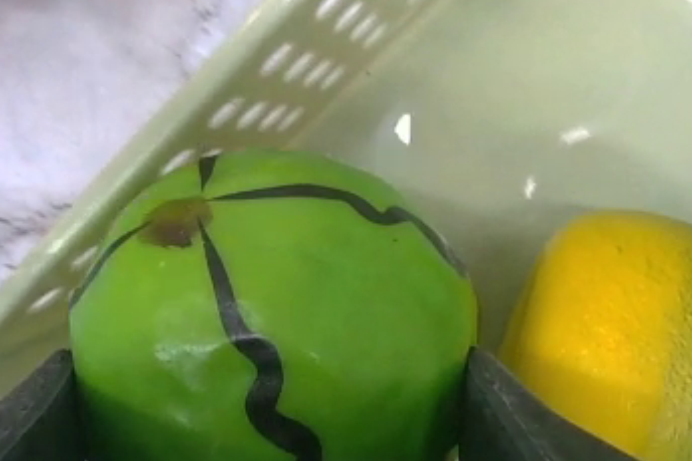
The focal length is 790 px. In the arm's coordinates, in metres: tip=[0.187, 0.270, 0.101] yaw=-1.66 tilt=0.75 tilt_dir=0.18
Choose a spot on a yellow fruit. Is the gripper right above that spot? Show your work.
Yellow fruit: pixel (646, 333)
Where the gripper would land: (282, 372)
Offset right in the picture ≈ 0.068 m
Offset up in the picture ≈ 0.004 m
Picture right, in the arm's axes = (cos(yaw), sin(yaw)) = (cos(-1.66), sin(-1.66)) = (-0.089, -0.996)
Picture up, in the arm's axes = (-sin(yaw), cos(yaw)) = (0.996, -0.089)
Move = offset right · picture right + offset up · picture up = 0.068 · (-0.089, -0.996) + 0.004 · (0.996, -0.089) = (-0.002, -0.068) m
Goal = tip + move = (0.187, 0.270) + (-0.002, -0.068) = (0.185, 0.202) m
Length of the move = √((-0.002)² + (-0.068)²) = 0.068 m
Lined up (within 0.02 m)? 0.068 ≥ 0.02, so no
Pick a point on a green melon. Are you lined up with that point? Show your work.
Green melon: pixel (272, 323)
Where the gripper would land: (282, 372)
Offset right in the picture ≈ 0.008 m
Offset up in the picture ≈ 0.016 m
Picture right, in the arm's axes = (cos(yaw), sin(yaw)) = (cos(-1.66), sin(-1.66)) = (-0.089, -0.996)
Picture up, in the arm's axes = (-sin(yaw), cos(yaw)) = (0.996, -0.089)
Move = offset right · picture right + offset up · picture up = 0.008 · (-0.089, -0.996) + 0.016 · (0.996, -0.089) = (0.015, -0.009) m
Goal = tip + move = (0.187, 0.270) + (0.015, -0.009) = (0.202, 0.261) m
Length of the move = √(0.015² + (-0.009)²) = 0.017 m
Lined up (within 0.02 m)? 0.017 < 0.02, so yes
